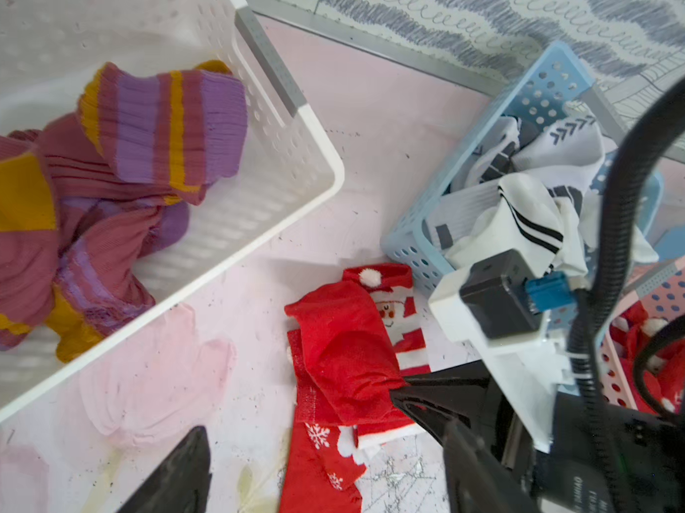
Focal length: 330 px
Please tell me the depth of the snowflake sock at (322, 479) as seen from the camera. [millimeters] 287 millimeters.
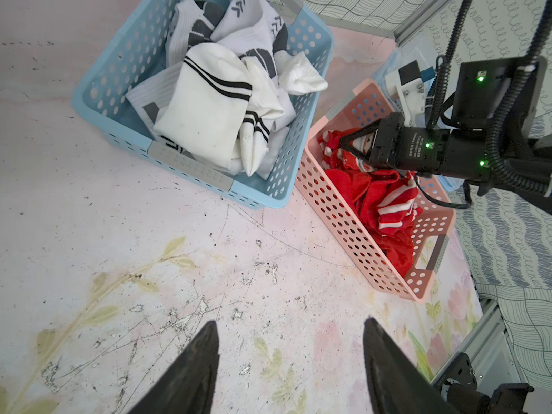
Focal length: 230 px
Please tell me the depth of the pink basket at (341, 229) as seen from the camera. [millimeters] 357 millimeters.
